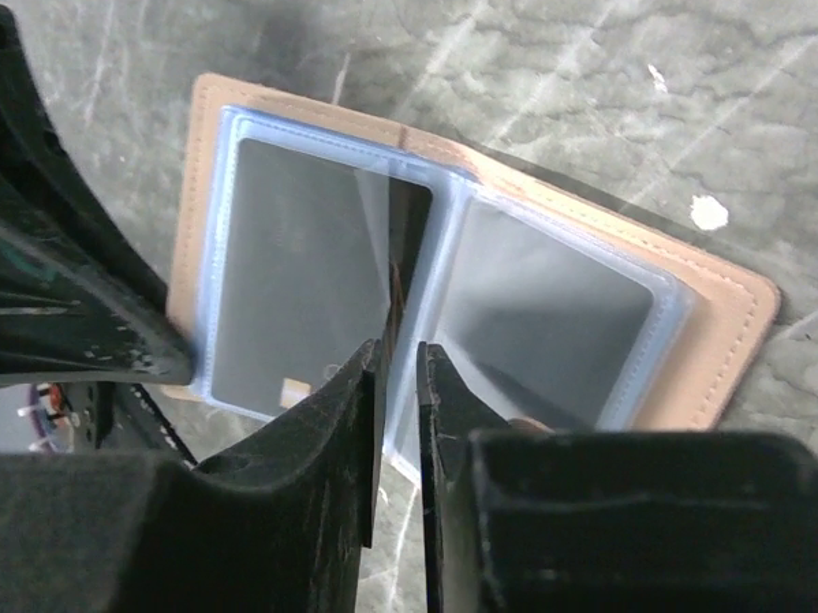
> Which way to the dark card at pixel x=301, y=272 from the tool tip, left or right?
Left
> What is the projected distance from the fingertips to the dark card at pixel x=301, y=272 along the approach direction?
29 millimetres
